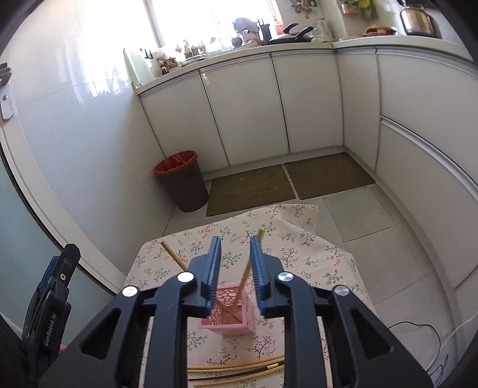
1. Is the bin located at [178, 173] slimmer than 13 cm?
No.
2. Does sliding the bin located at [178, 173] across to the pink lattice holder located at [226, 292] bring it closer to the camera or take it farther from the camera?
Closer.
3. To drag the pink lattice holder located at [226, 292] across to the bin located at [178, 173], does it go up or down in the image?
Up.
